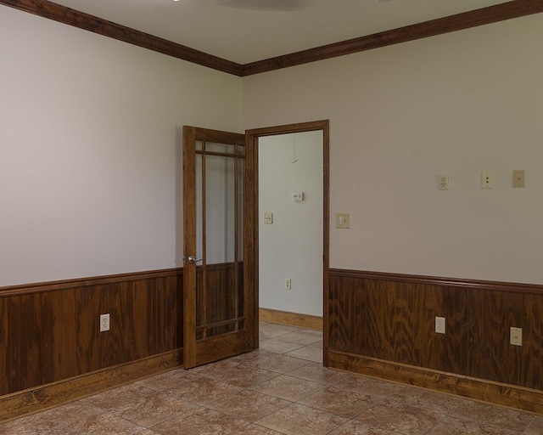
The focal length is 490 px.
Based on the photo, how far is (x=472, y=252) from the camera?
344 centimetres

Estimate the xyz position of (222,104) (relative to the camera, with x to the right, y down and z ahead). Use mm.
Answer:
(-450, -1045, 4559)

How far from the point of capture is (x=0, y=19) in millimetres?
3023

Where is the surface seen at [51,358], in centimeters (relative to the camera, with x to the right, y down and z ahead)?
(-146, 94, 328)

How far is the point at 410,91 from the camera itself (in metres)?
3.72

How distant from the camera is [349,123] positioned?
404 cm

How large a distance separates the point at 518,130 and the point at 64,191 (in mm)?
3062

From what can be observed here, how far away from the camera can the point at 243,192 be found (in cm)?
464

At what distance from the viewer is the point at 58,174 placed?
3324 mm

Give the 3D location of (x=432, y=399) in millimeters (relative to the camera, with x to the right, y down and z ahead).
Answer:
(1109, 1255, 3406)

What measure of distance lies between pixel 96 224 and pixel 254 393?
5.44 ft

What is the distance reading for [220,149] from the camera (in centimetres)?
443

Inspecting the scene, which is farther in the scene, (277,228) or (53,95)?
(277,228)

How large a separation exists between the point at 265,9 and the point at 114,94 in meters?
1.27

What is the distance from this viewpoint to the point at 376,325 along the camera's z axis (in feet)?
12.7

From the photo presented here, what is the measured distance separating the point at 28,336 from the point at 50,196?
2.97 ft

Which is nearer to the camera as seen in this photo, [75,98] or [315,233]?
[75,98]

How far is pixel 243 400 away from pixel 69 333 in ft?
4.19

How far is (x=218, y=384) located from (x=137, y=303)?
0.88 metres

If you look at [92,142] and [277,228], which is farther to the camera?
[277,228]

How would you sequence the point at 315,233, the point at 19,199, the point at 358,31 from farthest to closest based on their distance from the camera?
the point at 315,233
the point at 358,31
the point at 19,199

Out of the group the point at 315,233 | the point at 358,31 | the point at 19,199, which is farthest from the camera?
the point at 315,233

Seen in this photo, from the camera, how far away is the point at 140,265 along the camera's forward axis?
386cm
